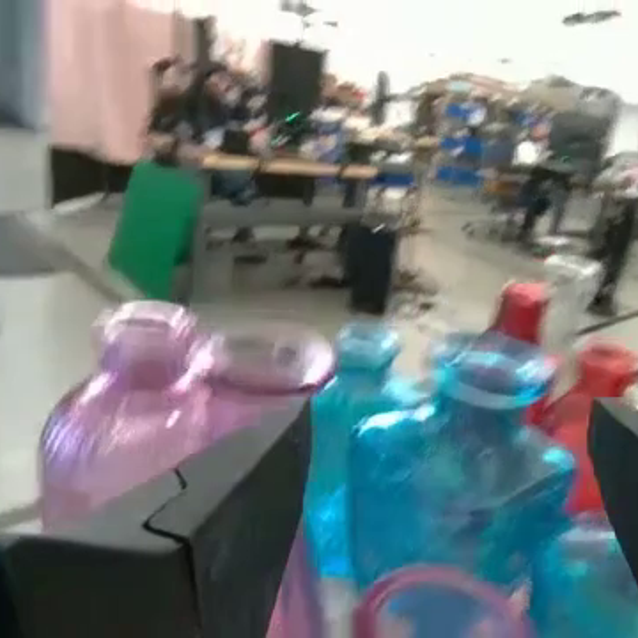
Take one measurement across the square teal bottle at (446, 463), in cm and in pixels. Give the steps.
Real span ≈ 8.4 cm
Edge pixels: (350, 463), (573, 463)
Apparent span = 573 − 350 = 223 px
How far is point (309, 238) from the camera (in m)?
3.868
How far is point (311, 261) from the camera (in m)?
3.891
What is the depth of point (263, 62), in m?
3.374
